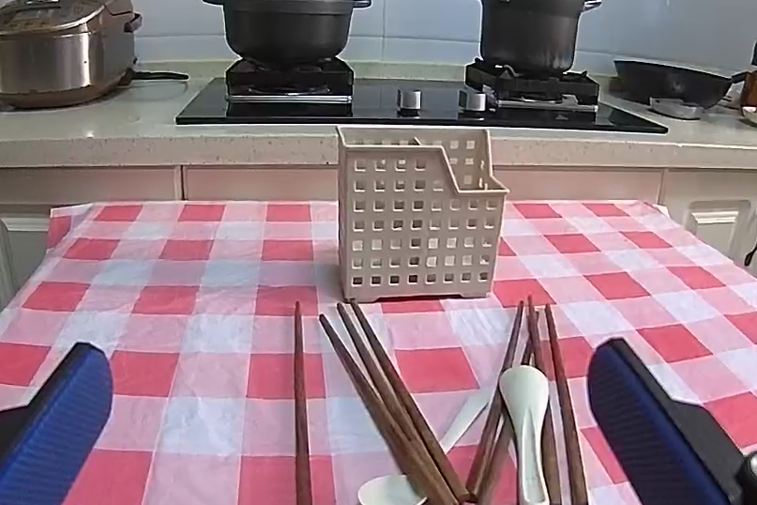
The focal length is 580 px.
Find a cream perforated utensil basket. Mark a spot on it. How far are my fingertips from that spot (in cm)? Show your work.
Where the fingertips would meet: at (349, 337), depth: about 13.1 cm
Cream perforated utensil basket: at (417, 192), depth: about 48.8 cm
Forward = object depth - fingertip depth = 48.8 - 13.1 = 35.7 cm
Right of the fingertips: about 5.7 cm
Down from the fingertips: about -2.9 cm
Total distance = sqrt(forward^2 + right^2 + down^2) = sqrt(35.7^2 + 5.7^2 + (-2.9)^2) = 36.3 cm
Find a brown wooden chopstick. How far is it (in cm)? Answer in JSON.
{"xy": [401, 447], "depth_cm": 32.7}
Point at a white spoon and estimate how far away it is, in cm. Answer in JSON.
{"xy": [527, 391], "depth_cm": 36.4}
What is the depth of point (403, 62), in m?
1.319
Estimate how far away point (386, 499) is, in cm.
28.4
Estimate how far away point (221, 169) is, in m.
0.752
